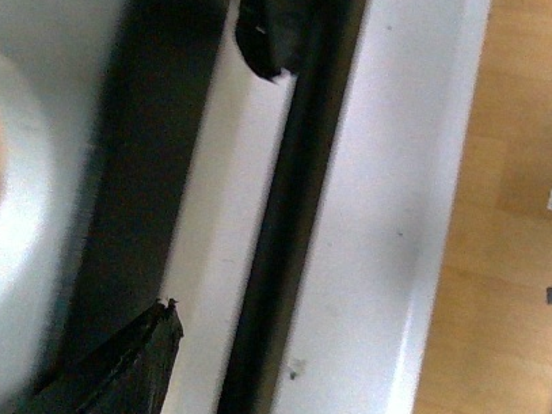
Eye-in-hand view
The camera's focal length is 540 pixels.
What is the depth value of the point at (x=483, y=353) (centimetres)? From the lens, the point at (x=483, y=353) is about 92.2 centimetres away.
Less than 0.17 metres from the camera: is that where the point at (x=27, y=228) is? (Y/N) Y.
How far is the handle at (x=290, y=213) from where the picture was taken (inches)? The distance from the camera to the handle at (x=290, y=213) is 3.3 inches.
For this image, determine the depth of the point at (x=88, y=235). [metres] The camera is separated from the point at (x=88, y=235) by 0.093 metres.
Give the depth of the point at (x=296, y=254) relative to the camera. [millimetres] In this image, the depth of the point at (x=296, y=254) is roughly 86 millimetres.
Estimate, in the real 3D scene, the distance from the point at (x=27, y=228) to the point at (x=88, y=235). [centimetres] The straight-line distance between the point at (x=27, y=228) and the point at (x=88, y=235) is 1.1 centimetres.
